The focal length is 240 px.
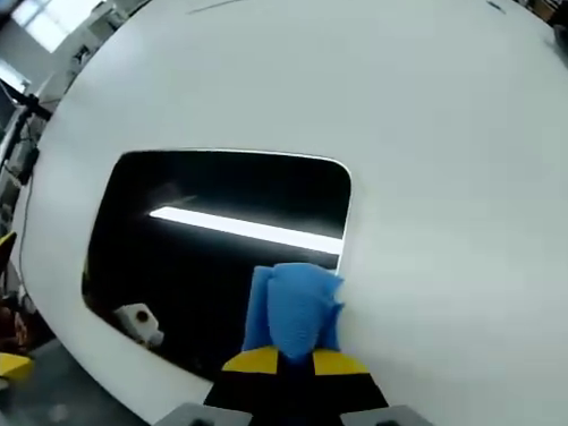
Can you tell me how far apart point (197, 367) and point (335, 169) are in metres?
0.158

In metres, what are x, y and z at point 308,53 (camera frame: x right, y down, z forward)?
(0.024, -0.158, 0.197)

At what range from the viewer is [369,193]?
144 millimetres

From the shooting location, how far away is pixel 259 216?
148 millimetres

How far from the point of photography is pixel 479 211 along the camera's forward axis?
124 mm

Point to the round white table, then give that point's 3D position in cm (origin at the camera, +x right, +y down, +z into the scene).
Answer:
(451, 134), at (12.8, -6.5, 14.5)

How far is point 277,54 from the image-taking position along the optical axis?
205 millimetres

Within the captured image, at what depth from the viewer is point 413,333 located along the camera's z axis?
0.369ft

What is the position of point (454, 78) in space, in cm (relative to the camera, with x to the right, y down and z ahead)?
(16.1, -13.7, 16.1)

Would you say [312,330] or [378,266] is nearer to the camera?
[312,330]

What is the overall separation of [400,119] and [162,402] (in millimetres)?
288

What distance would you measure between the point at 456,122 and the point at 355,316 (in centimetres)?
16.8

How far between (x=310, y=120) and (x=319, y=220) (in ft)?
0.262

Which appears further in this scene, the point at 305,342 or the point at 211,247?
the point at 211,247

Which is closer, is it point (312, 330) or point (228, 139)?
point (312, 330)

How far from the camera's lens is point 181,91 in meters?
0.218

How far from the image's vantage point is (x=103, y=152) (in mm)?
224

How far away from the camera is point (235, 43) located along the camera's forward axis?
0.754 feet

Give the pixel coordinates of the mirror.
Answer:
(213, 247)

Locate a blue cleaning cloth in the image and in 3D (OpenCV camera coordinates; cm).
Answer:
[294,307], at (0.4, 4.1, 9.8)
